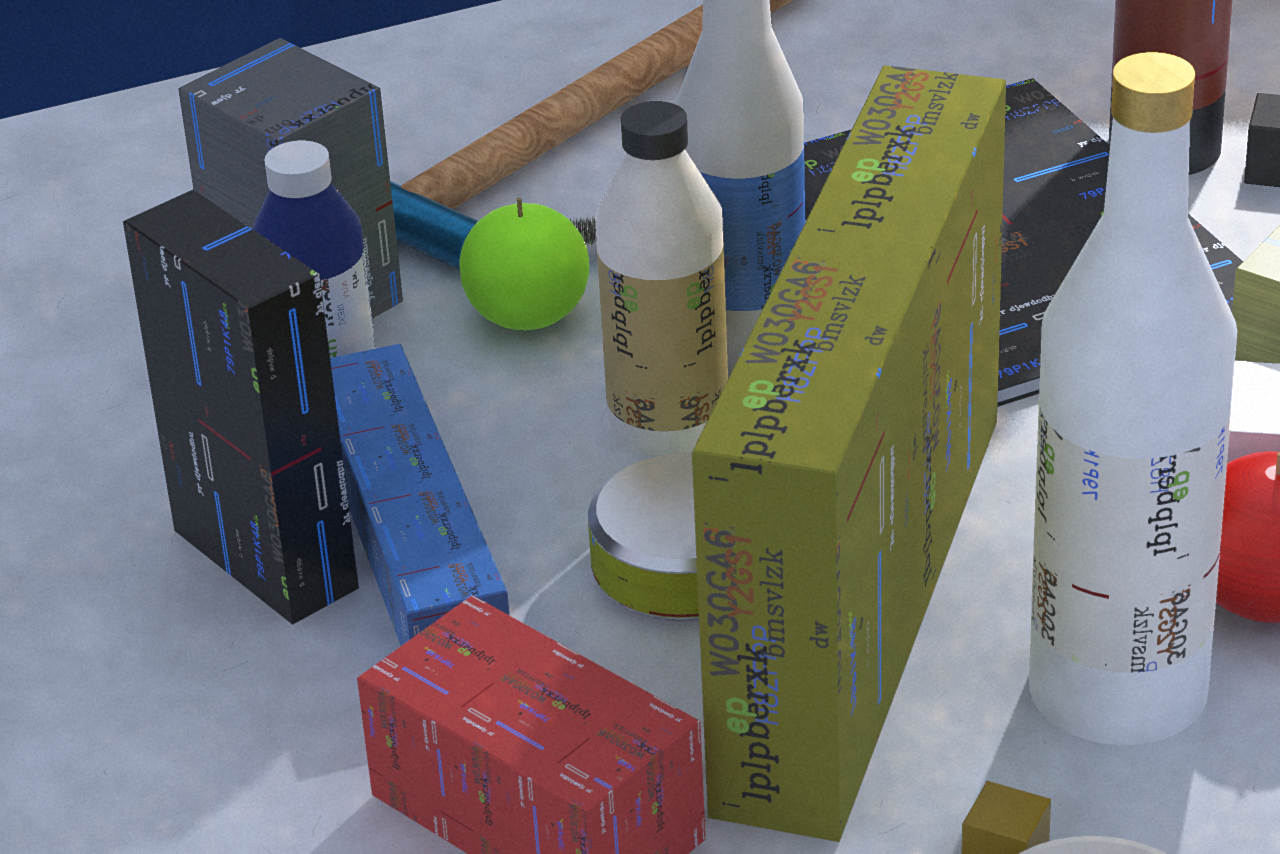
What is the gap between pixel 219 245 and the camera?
1359 millimetres

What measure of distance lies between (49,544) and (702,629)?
14.80 inches

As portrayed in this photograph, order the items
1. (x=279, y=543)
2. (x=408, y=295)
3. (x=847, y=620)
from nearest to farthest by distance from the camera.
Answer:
(x=847, y=620), (x=279, y=543), (x=408, y=295)

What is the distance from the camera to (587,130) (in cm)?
175.4

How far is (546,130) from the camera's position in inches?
67.67

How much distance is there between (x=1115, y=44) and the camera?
5.481 feet

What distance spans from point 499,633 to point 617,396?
22.4 cm

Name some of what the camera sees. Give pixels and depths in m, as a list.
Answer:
- cube (1005, 821): 1.261 m

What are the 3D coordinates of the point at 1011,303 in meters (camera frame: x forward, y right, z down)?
(1.582, 0.184, -0.061)

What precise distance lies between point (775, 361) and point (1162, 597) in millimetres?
190

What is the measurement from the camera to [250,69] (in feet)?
5.151

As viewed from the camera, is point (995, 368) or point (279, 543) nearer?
point (279, 543)

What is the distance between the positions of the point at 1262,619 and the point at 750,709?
0.251 m

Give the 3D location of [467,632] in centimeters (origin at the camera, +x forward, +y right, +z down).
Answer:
(131.0, -7.1, 8.4)

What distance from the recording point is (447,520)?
1413mm

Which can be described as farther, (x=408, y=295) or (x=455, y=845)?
(x=408, y=295)

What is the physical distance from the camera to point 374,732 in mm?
1302

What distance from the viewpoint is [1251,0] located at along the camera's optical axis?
183.7 centimetres
